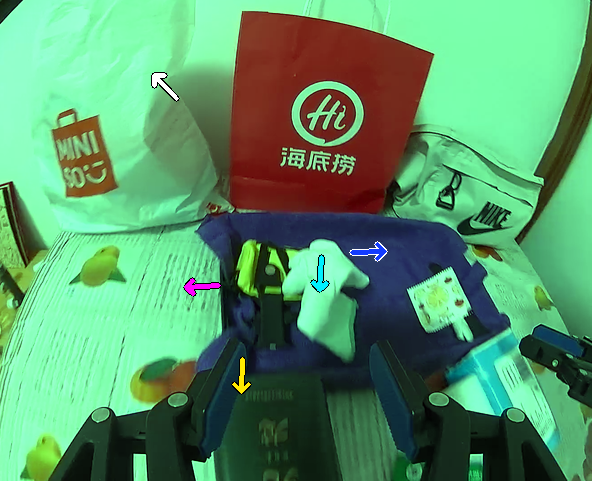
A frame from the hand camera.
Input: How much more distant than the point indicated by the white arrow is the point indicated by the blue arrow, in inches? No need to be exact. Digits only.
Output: 7
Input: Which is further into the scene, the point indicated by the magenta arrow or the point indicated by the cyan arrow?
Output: point indicated by the magenta arrow
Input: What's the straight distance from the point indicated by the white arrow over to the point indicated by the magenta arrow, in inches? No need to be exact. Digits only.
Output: 9
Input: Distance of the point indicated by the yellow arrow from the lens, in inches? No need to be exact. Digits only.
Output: 6
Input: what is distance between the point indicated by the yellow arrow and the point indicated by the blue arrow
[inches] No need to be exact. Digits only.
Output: 11
